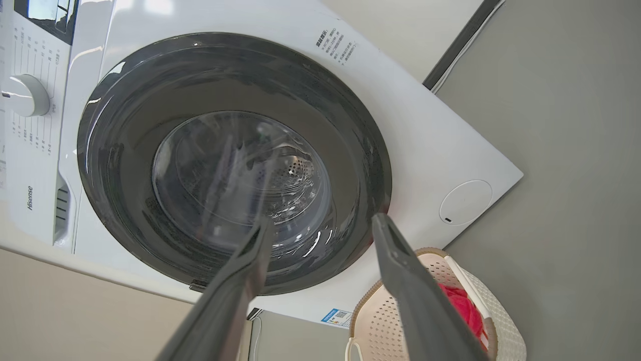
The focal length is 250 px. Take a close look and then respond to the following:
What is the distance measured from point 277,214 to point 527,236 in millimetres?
465

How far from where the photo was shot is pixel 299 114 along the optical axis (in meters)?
0.309

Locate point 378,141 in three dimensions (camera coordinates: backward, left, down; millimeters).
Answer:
(-326, -79, -53)

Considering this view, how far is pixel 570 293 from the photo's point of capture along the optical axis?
0.344 meters

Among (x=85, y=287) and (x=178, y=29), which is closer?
(x=178, y=29)

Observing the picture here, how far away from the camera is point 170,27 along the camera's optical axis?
0.274 meters

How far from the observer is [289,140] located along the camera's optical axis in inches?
15.40

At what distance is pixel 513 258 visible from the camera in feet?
1.424

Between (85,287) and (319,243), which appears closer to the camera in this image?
(319,243)

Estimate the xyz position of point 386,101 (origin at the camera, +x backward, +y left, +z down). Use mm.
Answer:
(-339, -92, -111)

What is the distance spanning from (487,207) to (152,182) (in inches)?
23.74

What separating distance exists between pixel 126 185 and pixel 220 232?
176 mm

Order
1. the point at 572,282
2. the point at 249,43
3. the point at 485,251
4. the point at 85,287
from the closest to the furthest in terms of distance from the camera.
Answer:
the point at 249,43
the point at 572,282
the point at 485,251
the point at 85,287

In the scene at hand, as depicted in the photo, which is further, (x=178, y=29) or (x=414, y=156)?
(x=414, y=156)

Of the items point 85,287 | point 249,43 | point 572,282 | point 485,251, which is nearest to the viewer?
point 249,43

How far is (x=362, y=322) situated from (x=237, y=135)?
1.530ft

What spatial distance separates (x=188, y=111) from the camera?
1.001 feet

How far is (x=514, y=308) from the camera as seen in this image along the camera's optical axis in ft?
1.303

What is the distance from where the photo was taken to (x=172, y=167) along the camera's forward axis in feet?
1.265

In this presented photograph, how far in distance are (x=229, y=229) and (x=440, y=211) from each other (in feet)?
1.348

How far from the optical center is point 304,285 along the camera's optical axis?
1.642 ft

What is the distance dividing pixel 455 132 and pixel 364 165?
0.159 m

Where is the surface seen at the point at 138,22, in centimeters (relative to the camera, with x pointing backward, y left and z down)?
(-27.0, 21.2, -18.5)
